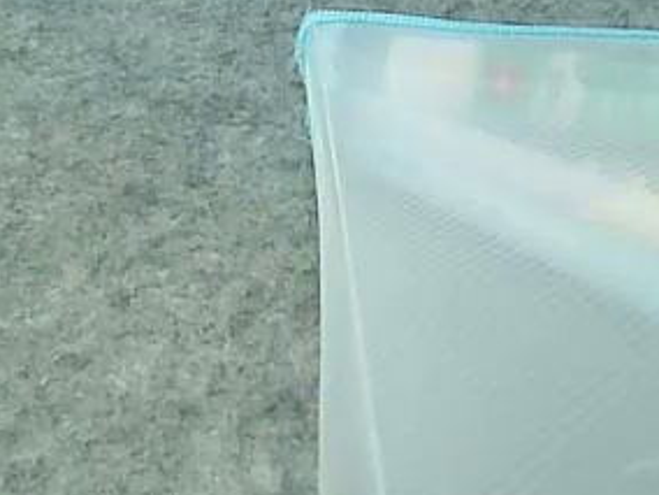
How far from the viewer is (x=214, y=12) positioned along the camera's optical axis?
28.2 cm

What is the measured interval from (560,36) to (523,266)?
85 millimetres

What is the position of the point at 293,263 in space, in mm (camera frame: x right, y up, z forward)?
(-8, -4, 230)

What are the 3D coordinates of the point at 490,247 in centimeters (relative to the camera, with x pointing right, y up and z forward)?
(3.4, 0.0, 22.1)

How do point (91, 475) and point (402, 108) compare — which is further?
point (402, 108)

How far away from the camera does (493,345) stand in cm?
20.0

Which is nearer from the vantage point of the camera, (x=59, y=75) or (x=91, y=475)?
(x=91, y=475)

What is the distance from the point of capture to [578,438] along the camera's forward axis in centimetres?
18.1

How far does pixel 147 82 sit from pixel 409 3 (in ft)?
0.234

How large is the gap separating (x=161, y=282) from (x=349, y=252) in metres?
0.042

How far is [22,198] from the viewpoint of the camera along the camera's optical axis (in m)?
0.250

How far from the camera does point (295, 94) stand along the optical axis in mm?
261

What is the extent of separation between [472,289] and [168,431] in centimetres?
6.7

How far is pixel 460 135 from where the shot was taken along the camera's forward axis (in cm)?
25.0

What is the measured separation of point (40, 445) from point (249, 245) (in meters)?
0.060

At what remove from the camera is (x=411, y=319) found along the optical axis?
20.6cm

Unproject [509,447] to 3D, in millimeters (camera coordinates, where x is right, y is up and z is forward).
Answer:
(32, -35, 180)

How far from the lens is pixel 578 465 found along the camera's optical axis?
0.579 feet

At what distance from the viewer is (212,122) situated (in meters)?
0.258

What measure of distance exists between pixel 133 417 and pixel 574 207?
4.09 inches
